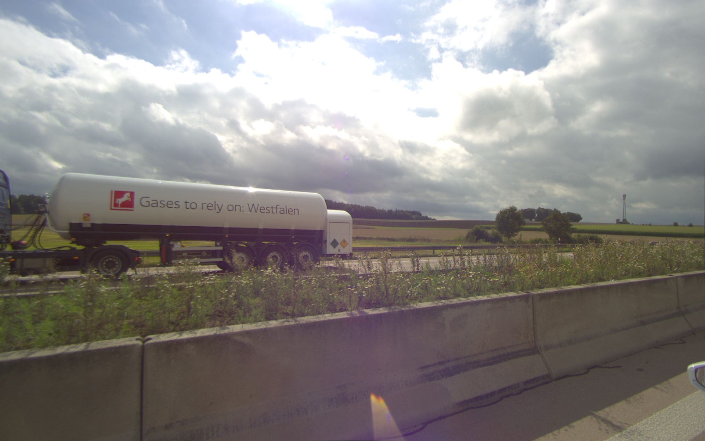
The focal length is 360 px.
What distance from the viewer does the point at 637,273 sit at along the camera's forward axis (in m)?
5.39

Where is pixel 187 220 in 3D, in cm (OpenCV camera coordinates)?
(-600, -9, 1293)

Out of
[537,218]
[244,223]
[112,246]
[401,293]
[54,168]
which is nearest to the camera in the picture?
[401,293]

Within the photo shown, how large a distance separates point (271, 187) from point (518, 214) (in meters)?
66.7

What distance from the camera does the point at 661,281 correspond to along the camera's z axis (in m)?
5.39

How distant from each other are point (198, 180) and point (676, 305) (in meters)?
13.7

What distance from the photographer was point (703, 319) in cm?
565

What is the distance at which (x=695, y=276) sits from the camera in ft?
20.0

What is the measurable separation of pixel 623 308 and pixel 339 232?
12213mm

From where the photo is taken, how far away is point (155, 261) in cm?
389

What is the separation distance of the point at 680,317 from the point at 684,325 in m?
0.12

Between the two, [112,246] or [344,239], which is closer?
[112,246]

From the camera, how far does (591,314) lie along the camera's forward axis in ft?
14.5

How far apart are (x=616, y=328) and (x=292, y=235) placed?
12.0 metres

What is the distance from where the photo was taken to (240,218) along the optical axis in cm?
1379

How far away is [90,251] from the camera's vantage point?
11.2 metres

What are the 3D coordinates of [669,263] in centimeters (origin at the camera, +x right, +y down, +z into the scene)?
(521, 63, 598)

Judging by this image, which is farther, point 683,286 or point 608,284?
point 683,286

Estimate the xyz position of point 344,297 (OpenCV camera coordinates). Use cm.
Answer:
(-9, 55, 281)

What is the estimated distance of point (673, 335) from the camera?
5.01 meters

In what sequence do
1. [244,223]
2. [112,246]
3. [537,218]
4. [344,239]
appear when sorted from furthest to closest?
[537,218] → [344,239] → [244,223] → [112,246]

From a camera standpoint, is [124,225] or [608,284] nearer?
[608,284]

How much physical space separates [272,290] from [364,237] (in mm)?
13209
